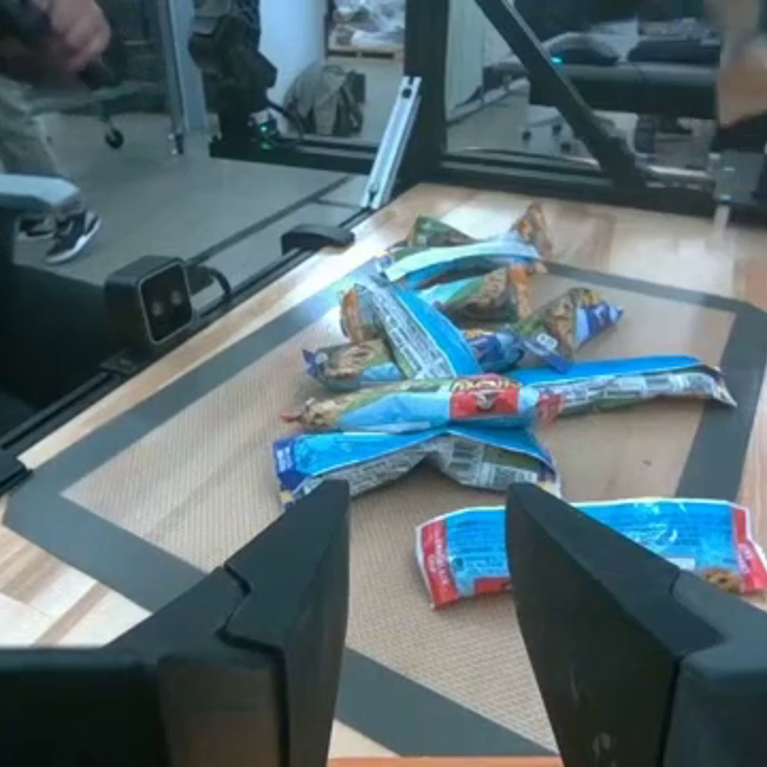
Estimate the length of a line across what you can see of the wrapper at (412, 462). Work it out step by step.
True size ≈ 12.4 cm
Edge pixels: (276, 468), (551, 457)
Size in the image = sqrt((551 - 276)^2 + (468 - 457)^2) = 275 px
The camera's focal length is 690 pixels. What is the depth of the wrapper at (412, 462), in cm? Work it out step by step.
Depth = focal length * true size / size in the image = 690 * 12.4 / 275 = 31.1 cm
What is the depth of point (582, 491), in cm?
31.7
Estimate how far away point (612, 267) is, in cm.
54.8
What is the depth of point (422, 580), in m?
0.273
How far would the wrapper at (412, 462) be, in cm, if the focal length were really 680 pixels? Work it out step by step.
Depth = focal length * true size / size in the image = 680 * 12.4 / 275 = 30.7 cm
